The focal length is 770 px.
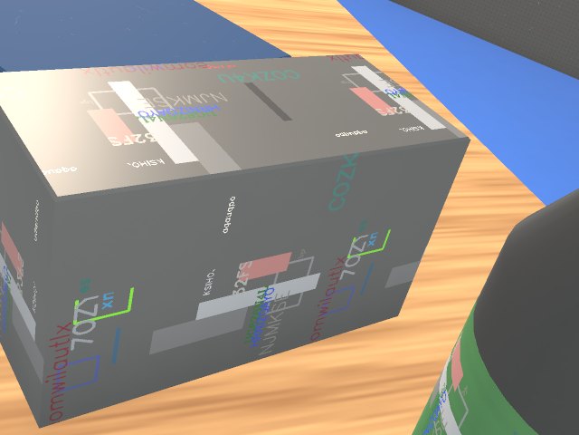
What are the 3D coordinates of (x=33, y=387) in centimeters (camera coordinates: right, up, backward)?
(-6.9, -4.6, -21.0)

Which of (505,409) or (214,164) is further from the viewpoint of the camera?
(214,164)

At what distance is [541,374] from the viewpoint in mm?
122

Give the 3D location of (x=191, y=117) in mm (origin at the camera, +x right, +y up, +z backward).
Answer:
(-27, 28, -214)

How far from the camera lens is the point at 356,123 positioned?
23.4 centimetres

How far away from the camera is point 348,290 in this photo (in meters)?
0.258

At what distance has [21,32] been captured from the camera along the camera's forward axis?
29.8cm

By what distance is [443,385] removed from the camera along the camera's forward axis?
6.02 inches

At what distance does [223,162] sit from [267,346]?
0.077 metres

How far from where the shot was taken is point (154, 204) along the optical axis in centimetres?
18.7

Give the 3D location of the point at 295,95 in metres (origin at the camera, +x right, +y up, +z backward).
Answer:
(0.002, 0.038, -0.240)

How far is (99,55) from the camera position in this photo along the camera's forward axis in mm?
297

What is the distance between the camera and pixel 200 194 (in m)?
0.193

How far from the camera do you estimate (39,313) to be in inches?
7.64

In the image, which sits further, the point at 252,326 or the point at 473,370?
the point at 252,326

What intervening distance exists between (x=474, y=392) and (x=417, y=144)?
0.108m

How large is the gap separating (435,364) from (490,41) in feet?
9.244

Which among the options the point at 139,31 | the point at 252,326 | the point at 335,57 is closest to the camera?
the point at 252,326

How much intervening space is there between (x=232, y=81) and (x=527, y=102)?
2.417m

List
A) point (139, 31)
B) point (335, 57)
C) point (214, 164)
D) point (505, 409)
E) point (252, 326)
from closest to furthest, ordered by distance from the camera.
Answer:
1. point (505, 409)
2. point (214, 164)
3. point (252, 326)
4. point (335, 57)
5. point (139, 31)

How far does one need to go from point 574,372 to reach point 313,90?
149mm

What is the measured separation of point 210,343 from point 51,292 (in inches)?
2.42
